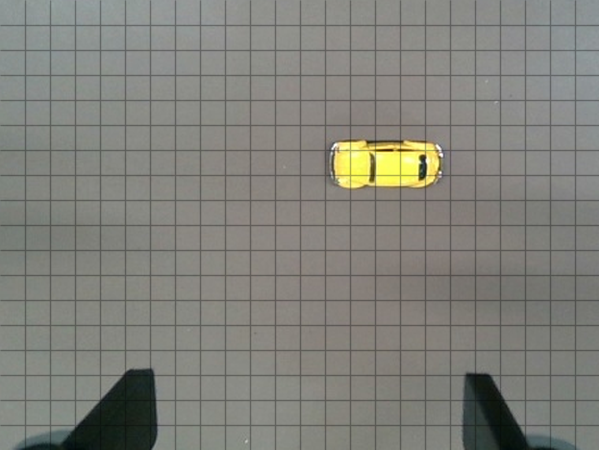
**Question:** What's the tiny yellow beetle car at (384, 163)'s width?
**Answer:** Looks like 43 mm.

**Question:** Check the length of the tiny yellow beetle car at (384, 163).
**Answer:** I make the tiny yellow beetle car at (384, 163) about 110 mm.

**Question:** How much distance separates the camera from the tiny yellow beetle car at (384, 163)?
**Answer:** 512 mm from the camera.

